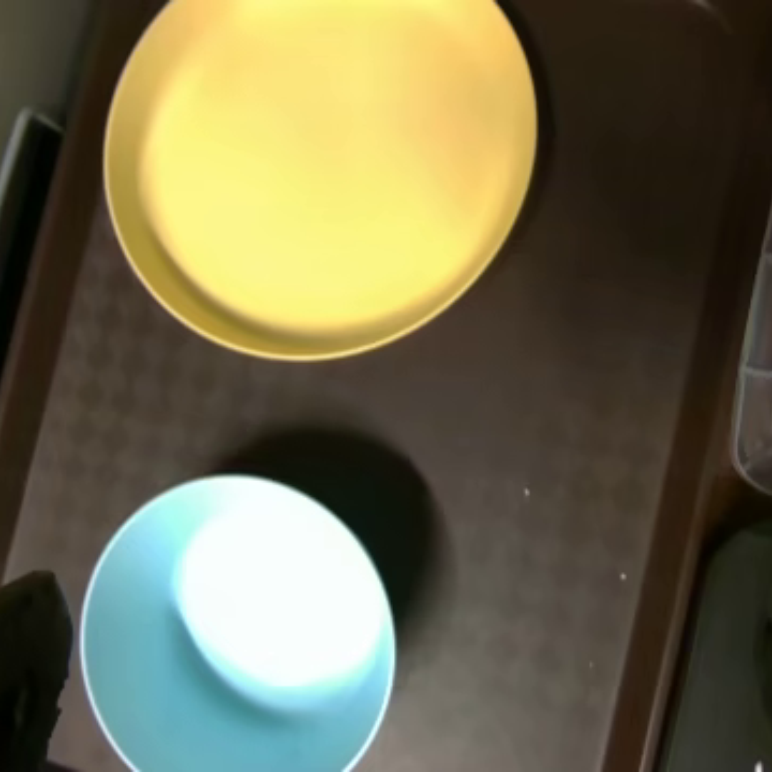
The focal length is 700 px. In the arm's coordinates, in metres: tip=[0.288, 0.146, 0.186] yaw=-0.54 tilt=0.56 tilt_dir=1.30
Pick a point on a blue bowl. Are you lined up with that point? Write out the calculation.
Blue bowl: pixel (183, 715)
Spot straight below the gripper: (481, 523)
Gap right in the image ≈ -0.114 m
Gap up in the image ≈ -0.075 m
Image right, in the arm's axes = (cos(yaw), sin(yaw)) = (cos(-0.54), sin(-0.54)) = (0.858, -0.514)
Image up, in the arm's axes = (-sin(yaw), cos(yaw)) = (0.514, 0.858)
Move = gap right × image right + gap up × image up = -0.114 × (0.858, -0.514) + (-0.075) × (0.514, 0.858) = (-0.136, -0.006) m
Goal = tip + move = (0.288, 0.146) + (-0.136, -0.006) = (0.152, 0.140) m
Length of the move = √((-0.136)² + (-0.006)²) = 0.136 m
Lined up (within 0.02 m)? 0.136 ≥ 0.02, so no
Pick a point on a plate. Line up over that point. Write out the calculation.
Plate: pixel (320, 136)
Spot straight below the gripper: (481, 523)
Gap right in the image ≈ -0.068 m
Gap up in the image ≈ 0.164 m
Image right, in the arm's axes = (cos(yaw), sin(yaw)) = (cos(-0.54), sin(-0.54)) = (0.858, -0.514)
Image up, in the arm's axes = (-sin(yaw), cos(yaw)) = (0.514, 0.858)
Move = gap right × image right + gap up × image up = -0.068 × (0.858, -0.514) + 0.164 × (0.514, 0.858) = (0.026, 0.176) m
Goal = tip + move = (0.288, 0.146) + (0.026, 0.176) = (0.314, 0.322) m
Length of the move = √(0.026² + 0.176²) = 0.178 m
Lined up already (within 0.02 m)? 0.178 ≥ 0.02, so no
